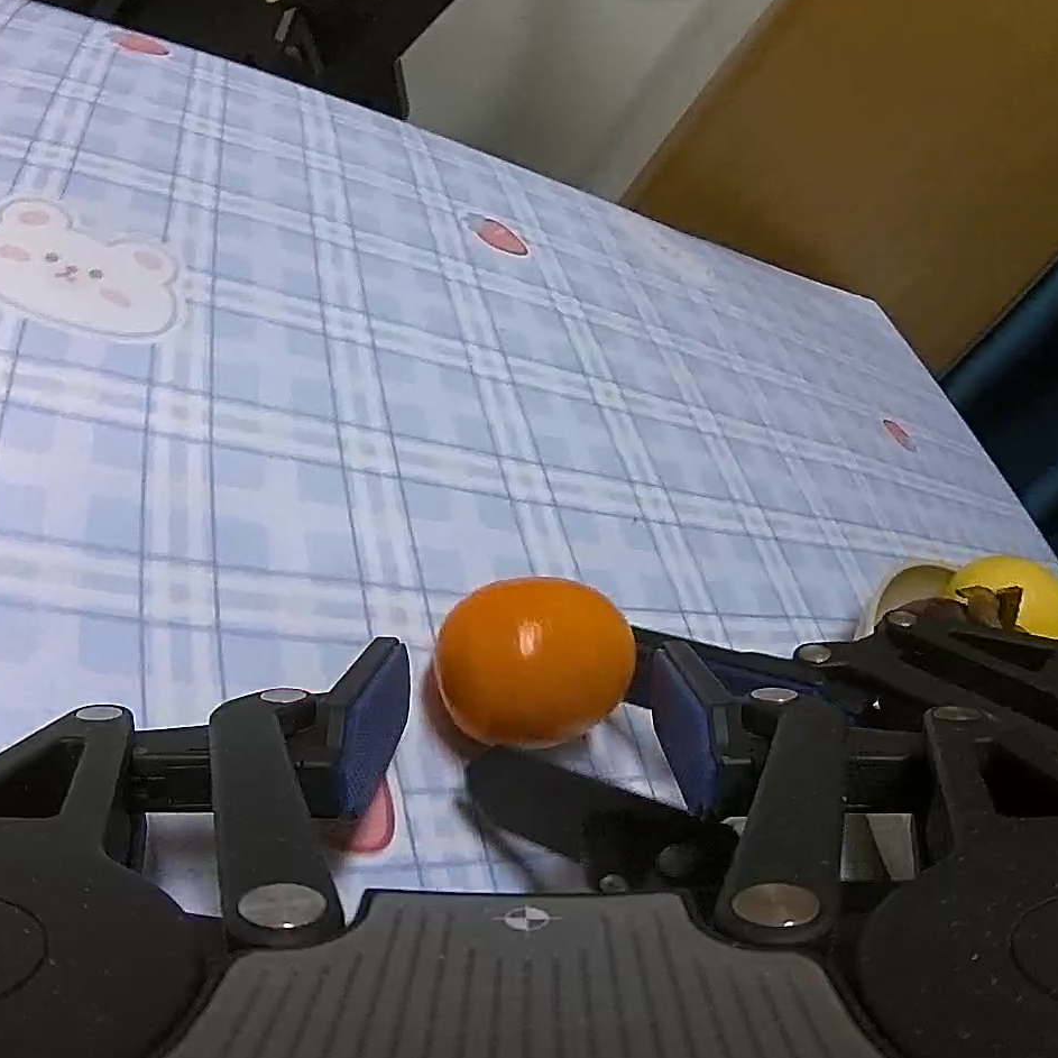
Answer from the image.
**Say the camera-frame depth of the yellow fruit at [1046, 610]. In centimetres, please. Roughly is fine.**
26 centimeters.

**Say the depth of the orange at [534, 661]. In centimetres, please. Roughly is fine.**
14 centimeters.

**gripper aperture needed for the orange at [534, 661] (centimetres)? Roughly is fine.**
4 centimeters.

